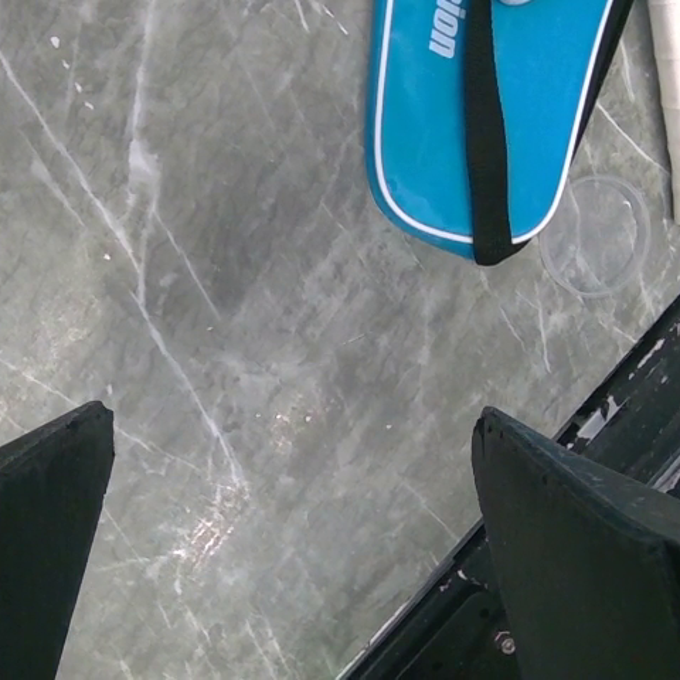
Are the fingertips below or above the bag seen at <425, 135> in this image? In the image, the fingertips are below the bag seen at <425, 135>.
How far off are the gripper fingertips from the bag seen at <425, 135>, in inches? Estimated at 7.5 in.
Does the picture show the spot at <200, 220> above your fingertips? Yes.
